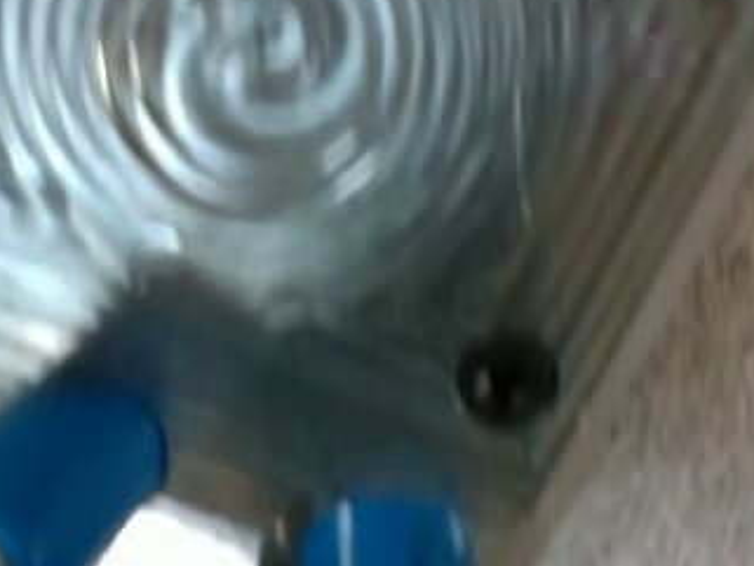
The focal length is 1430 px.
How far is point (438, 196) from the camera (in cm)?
14.4
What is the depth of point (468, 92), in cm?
14.1
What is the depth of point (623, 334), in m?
0.146
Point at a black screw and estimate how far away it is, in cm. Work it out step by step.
Position in the image: (508, 379)
Edges: (465, 408), (549, 352)
Apparent size = √((549 − 465)² + (408 − 352)²) = 101 px
Real size ≈ 1.0 cm
Distance = focal length × real size / apparent size = 1430 × 1.0 / 101 = 14.2 cm
